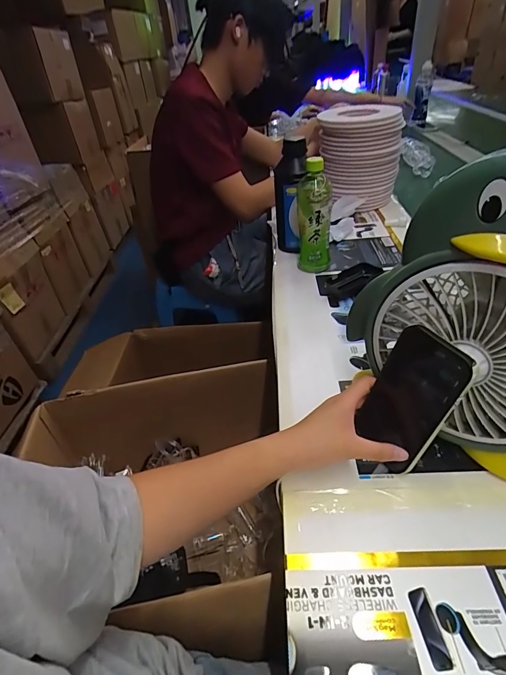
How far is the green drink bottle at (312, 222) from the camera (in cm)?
70.8
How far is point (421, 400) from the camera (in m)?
0.37
